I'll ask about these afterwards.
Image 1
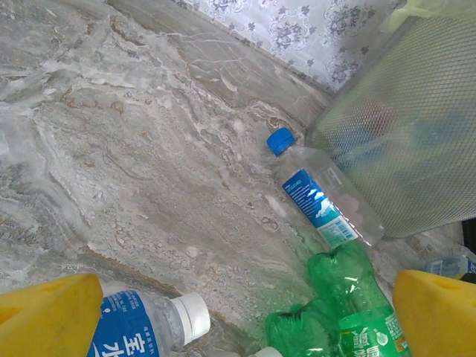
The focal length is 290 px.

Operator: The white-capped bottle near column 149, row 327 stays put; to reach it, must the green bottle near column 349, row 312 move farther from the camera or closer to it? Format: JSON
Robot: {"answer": "closer"}
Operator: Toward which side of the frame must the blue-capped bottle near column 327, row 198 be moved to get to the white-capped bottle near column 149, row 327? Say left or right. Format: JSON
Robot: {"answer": "left"}
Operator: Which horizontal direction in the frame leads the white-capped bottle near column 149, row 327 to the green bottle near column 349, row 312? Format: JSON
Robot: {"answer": "right"}
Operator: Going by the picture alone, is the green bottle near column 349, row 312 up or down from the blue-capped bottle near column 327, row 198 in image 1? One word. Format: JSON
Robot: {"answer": "down"}
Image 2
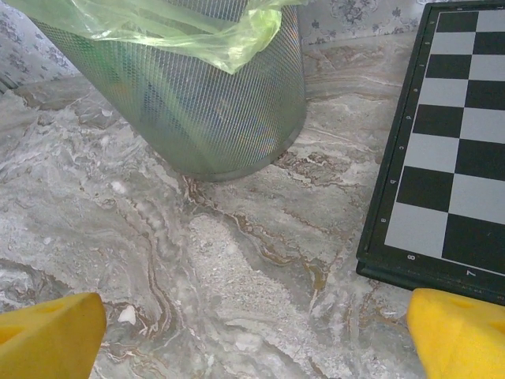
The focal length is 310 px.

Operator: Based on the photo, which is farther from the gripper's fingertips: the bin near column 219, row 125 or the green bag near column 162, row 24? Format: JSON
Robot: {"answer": "bin"}
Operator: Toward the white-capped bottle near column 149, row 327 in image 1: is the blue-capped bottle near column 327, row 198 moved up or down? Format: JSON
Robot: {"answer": "down"}
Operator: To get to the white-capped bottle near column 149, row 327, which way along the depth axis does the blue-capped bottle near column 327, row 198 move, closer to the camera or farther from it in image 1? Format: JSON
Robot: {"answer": "closer"}
